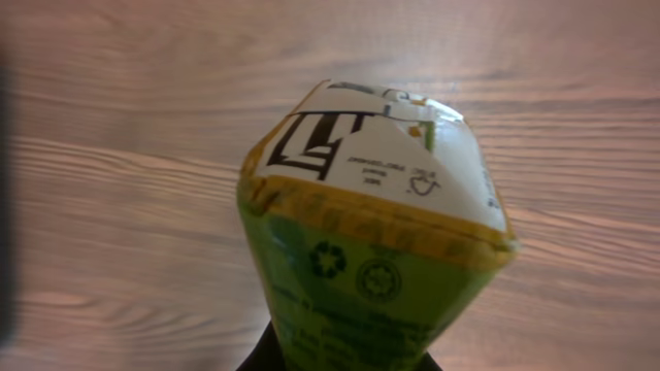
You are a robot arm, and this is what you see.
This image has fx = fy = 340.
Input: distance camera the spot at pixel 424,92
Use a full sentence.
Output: The camera sees the spot at pixel 424,92 at a depth of 30.8 centimeters.
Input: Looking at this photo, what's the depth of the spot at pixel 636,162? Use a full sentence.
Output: From the lens, the spot at pixel 636,162 is about 30.8 centimeters away.
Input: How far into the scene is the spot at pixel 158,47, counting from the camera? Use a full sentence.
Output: The spot at pixel 158,47 appears at a camera distance of 31.3 centimeters.
